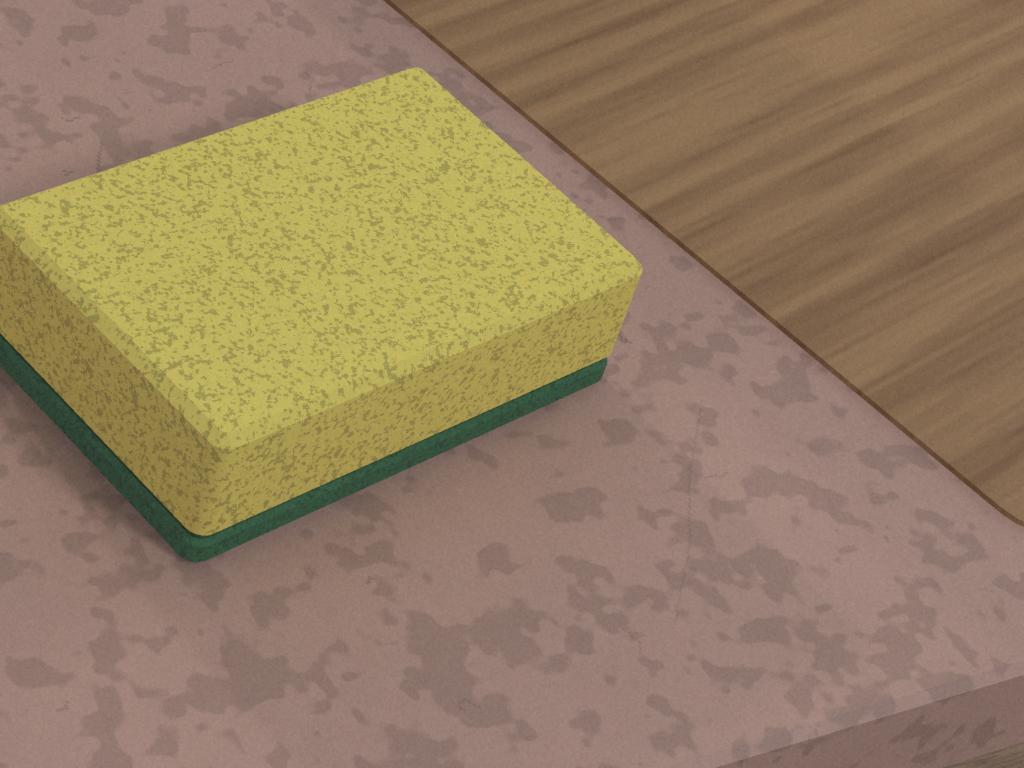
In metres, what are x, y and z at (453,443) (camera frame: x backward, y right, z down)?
(-0.549, -0.011, 0.011)

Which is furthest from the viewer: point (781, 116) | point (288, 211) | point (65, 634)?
point (781, 116)

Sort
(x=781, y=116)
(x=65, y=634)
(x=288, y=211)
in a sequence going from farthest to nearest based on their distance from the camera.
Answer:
(x=781, y=116) → (x=288, y=211) → (x=65, y=634)

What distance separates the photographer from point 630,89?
65.4 cm

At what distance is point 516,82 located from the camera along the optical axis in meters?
0.644

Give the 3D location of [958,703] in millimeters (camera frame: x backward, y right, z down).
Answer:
(-544, 85, 61)

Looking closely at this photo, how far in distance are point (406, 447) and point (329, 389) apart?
0.036m

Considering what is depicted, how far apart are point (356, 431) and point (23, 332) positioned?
0.064 meters

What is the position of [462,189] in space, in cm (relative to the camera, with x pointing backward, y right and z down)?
(-56.0, -1.0, -3.8)

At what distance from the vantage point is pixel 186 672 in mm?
492

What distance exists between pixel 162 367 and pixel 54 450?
0.036m

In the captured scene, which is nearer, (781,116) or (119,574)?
(119,574)

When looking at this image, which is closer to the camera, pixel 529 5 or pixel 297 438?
pixel 297 438

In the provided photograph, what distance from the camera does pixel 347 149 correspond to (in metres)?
0.559

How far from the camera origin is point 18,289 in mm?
521

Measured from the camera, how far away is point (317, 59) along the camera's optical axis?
633 millimetres

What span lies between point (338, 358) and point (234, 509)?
3.3 centimetres

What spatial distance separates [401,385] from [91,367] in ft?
0.183

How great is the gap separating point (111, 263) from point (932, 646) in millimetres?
172

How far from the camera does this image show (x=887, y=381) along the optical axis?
60.0cm

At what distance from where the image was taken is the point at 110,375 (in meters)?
0.508

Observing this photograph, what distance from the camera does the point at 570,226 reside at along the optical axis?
0.560 metres
